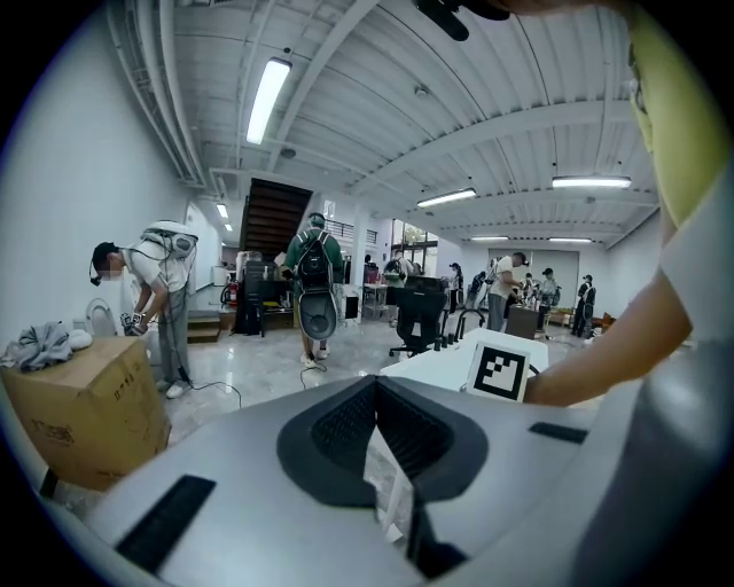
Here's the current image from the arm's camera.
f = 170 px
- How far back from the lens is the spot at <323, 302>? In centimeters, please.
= 155
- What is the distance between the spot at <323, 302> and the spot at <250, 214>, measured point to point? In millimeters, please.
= 3337
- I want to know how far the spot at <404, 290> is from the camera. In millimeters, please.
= 1692
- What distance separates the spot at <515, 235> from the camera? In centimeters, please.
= 415
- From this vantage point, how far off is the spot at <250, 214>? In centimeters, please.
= 322
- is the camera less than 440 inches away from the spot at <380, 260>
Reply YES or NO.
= YES
